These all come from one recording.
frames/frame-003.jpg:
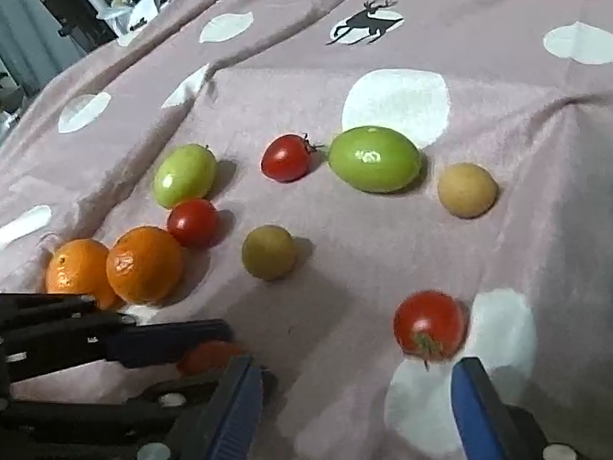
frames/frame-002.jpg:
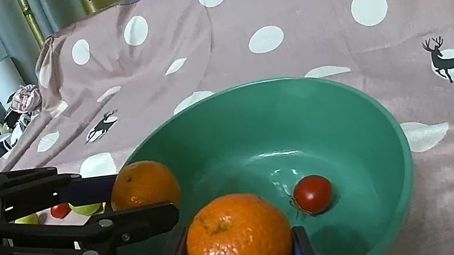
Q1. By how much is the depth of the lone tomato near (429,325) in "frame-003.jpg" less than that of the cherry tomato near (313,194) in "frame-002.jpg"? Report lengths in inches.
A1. 1.7 inches

